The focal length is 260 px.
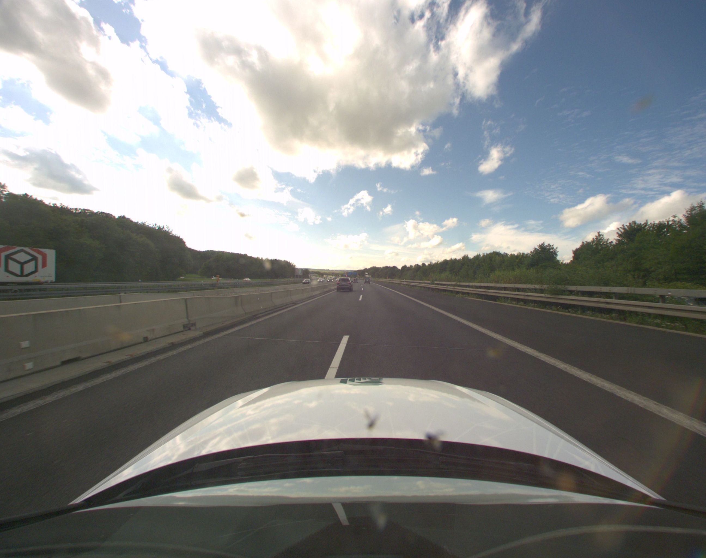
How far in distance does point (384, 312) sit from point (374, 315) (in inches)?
50.2

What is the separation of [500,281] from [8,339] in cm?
2039

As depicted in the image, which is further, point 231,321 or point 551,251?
point 551,251

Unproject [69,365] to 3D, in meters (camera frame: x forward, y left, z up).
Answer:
(4.51, 4.93, -1.48)

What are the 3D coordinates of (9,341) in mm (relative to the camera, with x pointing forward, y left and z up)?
(3902, 5153, -932)

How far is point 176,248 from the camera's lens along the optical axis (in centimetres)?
7041

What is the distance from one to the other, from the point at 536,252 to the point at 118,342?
2321 inches

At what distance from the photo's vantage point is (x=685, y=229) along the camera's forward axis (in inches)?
1065

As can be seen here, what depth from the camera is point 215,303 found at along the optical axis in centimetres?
916

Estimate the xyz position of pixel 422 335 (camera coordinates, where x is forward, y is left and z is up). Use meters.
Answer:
(6.94, -1.68, -1.51)

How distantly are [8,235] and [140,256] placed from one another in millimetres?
24353

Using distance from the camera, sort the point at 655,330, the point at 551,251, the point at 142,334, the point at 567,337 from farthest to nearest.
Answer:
the point at 551,251 → the point at 655,330 → the point at 567,337 → the point at 142,334

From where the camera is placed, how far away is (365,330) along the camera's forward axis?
25.5ft

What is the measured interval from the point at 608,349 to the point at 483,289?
1279 cm

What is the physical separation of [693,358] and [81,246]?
60.5 m

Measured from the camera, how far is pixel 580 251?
37.8 m

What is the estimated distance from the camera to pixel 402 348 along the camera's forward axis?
573cm

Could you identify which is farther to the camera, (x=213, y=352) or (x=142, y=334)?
(x=142, y=334)

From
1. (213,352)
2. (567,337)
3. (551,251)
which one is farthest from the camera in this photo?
(551,251)

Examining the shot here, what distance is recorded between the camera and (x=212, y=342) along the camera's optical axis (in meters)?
6.64

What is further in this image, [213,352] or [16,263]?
[16,263]

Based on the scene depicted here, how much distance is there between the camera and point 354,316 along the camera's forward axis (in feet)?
35.6

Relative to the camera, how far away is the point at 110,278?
51.5 meters
